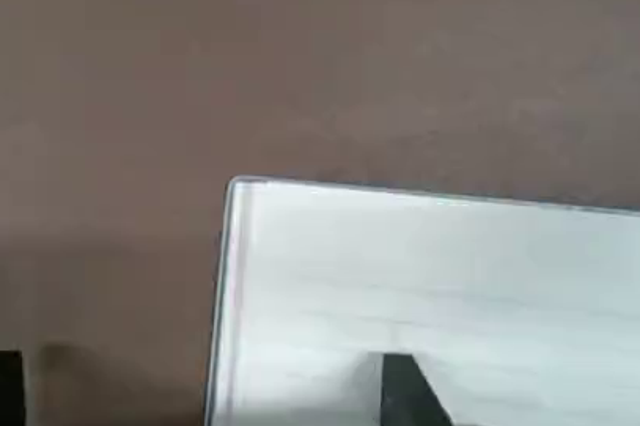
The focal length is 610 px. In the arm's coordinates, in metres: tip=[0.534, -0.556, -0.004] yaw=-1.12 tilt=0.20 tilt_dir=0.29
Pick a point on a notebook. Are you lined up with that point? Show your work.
Notebook: pixel (570, 329)
Going straight down, the gripper lands at: (206, 362)
Offset right in the image ~ 0.088 m
Offset up in the image ~ 0.010 m
Image right, in the arm's axes = (cos(yaw), sin(yaw)) = (cos(-1.12), sin(-1.12)) = (0.436, -0.900)
Image up, in the arm's axes = (-sin(yaw), cos(yaw)) = (0.900, 0.436)
Move = offset right * image right + offset up * image up = 0.088 * (0.436, -0.900) + 0.010 * (0.900, 0.436) = (0.047, -0.075) m
New position = tip + move = (0.534, -0.556) + (0.047, -0.075) = (0.581, -0.631) m
Distance to move = sqrt(0.047**2 + (-0.075)**2) = 0.089 m
Lined up (within 0.02 m)? 0.089 >= 0.02, so no
